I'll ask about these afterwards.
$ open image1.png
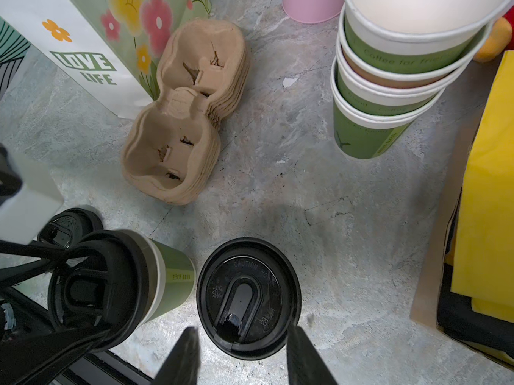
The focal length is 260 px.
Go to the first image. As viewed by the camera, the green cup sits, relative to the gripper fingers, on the left.
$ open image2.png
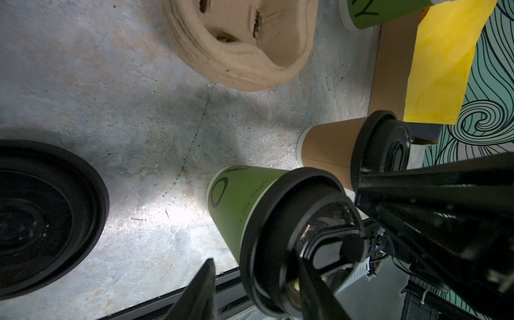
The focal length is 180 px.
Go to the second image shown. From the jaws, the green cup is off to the right as seen in the photo.
